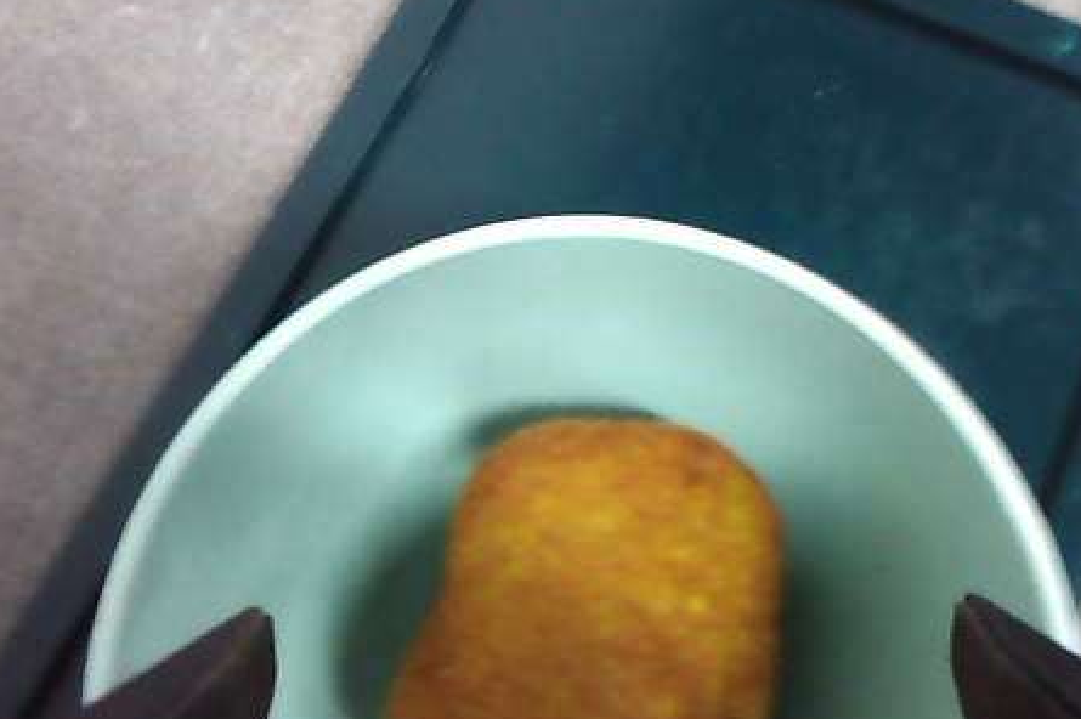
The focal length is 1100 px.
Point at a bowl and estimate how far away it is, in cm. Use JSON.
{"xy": [312, 489], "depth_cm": 17.3}
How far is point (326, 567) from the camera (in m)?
0.183
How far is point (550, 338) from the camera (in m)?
0.176
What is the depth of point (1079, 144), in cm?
21.9
